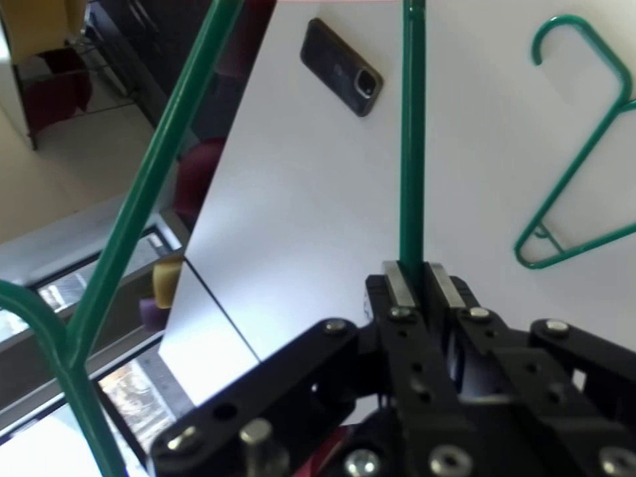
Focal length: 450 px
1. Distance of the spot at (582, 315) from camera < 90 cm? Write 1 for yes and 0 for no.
1
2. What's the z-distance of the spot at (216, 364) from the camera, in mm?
2006
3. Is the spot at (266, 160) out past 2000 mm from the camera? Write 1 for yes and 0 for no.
0
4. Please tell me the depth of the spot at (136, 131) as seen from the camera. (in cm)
321.4
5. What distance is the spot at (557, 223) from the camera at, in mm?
551
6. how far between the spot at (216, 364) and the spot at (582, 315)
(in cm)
168.7
